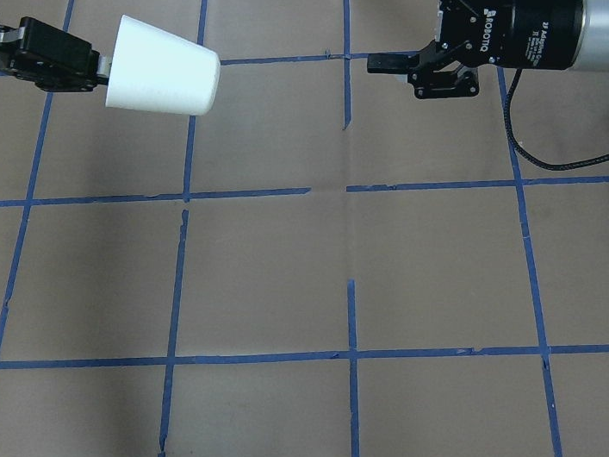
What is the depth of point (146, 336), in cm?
81.0
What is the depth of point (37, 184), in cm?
91.3
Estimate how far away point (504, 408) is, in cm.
74.7
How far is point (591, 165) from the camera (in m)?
0.863
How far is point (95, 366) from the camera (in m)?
0.799
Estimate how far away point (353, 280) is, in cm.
82.7
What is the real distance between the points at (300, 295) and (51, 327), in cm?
34.6
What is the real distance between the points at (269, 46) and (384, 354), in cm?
53.3
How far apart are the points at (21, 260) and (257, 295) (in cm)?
34.9
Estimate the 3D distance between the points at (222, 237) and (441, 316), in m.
0.326
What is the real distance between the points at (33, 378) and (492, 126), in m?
0.737
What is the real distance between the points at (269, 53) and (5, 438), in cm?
66.8
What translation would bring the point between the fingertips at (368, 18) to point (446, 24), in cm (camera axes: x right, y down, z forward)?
6.5, 1.0, -1.6
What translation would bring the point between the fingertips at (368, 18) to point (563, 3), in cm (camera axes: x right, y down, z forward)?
15.0, 0.4, -5.3
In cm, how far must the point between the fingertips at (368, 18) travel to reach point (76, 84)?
27.4
